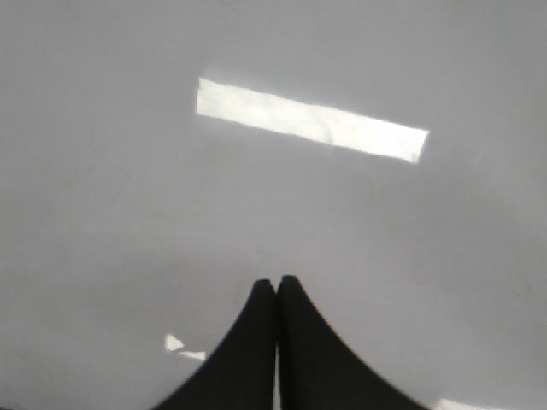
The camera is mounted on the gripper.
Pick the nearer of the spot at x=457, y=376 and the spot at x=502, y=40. The spot at x=457, y=376.
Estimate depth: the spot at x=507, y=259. 21.0cm.
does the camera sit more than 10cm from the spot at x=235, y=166 Yes.
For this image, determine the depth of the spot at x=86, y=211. 19.4cm.
